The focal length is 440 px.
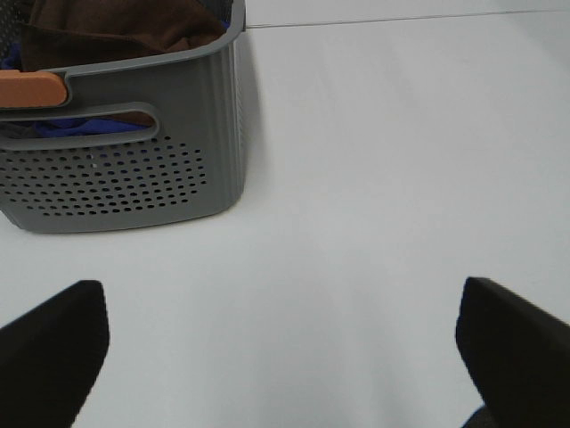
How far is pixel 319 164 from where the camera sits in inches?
19.27

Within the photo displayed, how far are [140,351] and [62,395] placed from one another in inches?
10.94

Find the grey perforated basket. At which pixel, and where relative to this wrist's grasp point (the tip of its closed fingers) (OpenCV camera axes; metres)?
(126,178), offset (-0.132, -0.045, 0.251)

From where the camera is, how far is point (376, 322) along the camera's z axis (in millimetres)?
370

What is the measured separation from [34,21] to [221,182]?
0.284m

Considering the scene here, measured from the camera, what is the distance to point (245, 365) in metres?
0.347

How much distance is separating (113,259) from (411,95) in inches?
15.94

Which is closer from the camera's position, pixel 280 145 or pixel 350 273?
pixel 350 273

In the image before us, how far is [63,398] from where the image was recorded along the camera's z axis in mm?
98

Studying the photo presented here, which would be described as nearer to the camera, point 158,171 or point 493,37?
point 158,171

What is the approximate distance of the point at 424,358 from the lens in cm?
35.0

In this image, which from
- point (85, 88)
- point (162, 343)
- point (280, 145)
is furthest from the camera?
point (280, 145)

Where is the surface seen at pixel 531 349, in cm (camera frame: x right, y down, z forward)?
(5.1, 3.2, 9.1)

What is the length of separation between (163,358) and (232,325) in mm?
59

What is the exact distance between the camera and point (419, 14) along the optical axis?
0.698 m

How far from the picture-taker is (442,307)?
1.241ft

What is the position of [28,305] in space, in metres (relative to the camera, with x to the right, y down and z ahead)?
(-0.218, 0.095, 0.381)

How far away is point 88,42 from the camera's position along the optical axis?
0.423m

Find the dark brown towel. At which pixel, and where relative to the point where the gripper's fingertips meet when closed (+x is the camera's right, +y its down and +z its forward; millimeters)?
[117, 25], offset (-184, -219, 371)
